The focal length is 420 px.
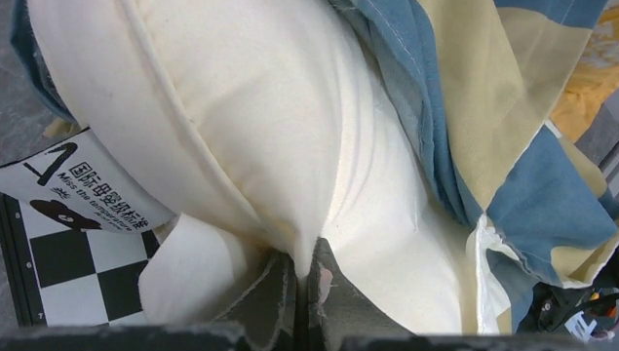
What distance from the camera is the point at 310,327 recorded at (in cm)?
7.5

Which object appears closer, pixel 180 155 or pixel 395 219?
pixel 180 155

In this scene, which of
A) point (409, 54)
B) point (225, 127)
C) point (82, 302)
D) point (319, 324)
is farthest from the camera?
point (82, 302)

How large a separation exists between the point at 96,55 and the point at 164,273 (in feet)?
0.195

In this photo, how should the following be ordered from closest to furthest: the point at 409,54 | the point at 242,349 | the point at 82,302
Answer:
the point at 242,349, the point at 409,54, the point at 82,302

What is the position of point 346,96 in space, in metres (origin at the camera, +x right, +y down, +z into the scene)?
(0.013, -0.028, 0.150)

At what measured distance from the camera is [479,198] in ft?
0.621

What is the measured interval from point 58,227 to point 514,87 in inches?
11.96

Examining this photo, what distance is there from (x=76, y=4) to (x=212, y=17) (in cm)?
3.4

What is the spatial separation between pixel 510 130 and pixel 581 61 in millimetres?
381

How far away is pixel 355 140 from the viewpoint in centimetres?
15.1

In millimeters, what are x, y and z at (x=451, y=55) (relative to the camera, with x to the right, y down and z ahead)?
(65, -55, 196)

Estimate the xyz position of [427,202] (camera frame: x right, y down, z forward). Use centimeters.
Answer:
(5.6, 1.3, 20.1)

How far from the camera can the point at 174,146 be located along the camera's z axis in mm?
113

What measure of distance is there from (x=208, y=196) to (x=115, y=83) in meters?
0.038

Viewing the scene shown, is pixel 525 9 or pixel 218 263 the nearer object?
pixel 218 263

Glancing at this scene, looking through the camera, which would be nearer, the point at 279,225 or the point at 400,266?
the point at 279,225

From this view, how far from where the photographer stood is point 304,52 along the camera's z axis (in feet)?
0.440

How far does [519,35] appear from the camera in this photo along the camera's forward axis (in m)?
0.289

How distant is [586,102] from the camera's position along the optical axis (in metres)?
0.629

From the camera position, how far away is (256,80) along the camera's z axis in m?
0.117

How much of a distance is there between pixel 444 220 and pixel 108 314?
0.775 ft

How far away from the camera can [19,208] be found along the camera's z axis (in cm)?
28.8
